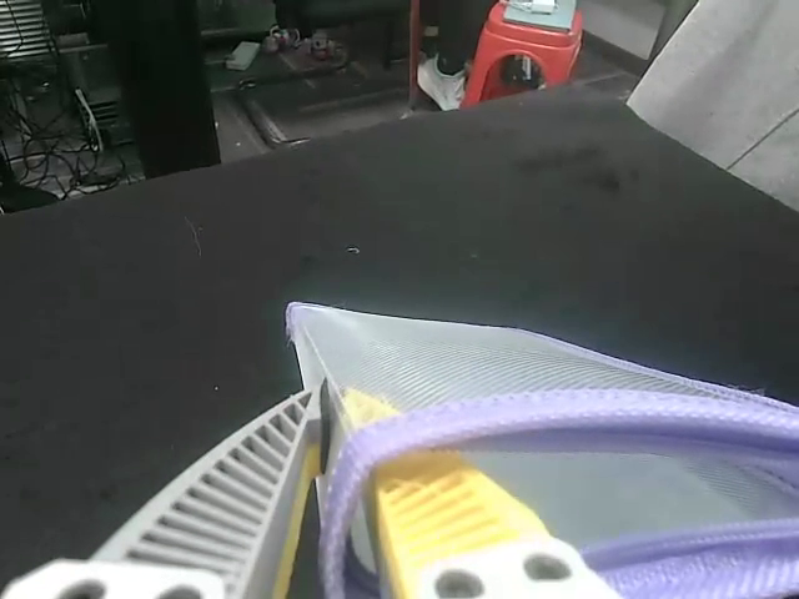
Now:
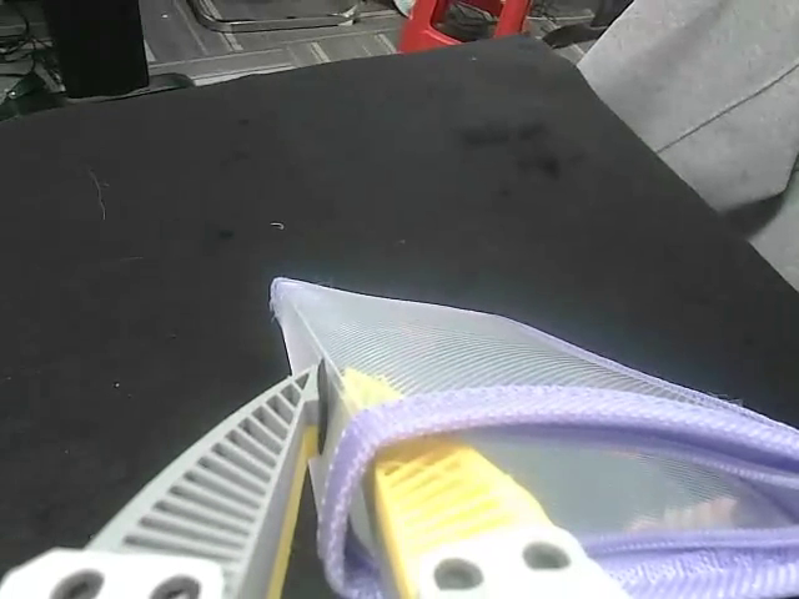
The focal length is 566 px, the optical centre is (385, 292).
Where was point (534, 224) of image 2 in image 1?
[600, 233]
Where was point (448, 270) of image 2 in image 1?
[518, 277]
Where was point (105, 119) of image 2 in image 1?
[198, 179]
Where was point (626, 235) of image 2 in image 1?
[697, 238]
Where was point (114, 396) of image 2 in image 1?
[211, 397]
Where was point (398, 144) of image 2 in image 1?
[459, 178]
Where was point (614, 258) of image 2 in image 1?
[688, 259]
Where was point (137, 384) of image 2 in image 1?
[232, 387]
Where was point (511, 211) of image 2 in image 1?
[575, 224]
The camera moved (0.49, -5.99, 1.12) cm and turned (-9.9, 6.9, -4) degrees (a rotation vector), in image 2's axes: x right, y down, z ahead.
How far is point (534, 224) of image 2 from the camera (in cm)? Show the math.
In image 1: (600, 233)
Lens distortion: small
Without the rotation = (600, 233) rotated by (9.9, -6.9, 4) degrees = (537, 148)
Disparity in y = 148 - 224 = -76 px
Pixels from centre = 148 - 292 = -144 px
Depth = (focal length · move down - pixels from centre · move ahead) / disparity = (566 · (-5.99) - (-144) · 1.12) / (-76) = (-3390.34 - (-161.28)) / (-76) = -3229.06 / (-76) = 42.5 cm
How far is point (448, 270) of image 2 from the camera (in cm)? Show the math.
In image 1: (518, 277)
Lens distortion: small
Without the rotation = (518, 277) rotated by (9.9, -6.9, 4) degrees = (454, 186)
Disparity in y = 186 - 270 = -84 px
Pixels from centre = 186 - 292 = -106 px
Depth = (focal length · move down - pixels from centre · move ahead) / disparity = (566 · (-5.99) - (-106) · 1.12) / (-84) = (-3390.34 - (-118.72)) / (-84) = -3271.62 / (-84) = 38.9 cm
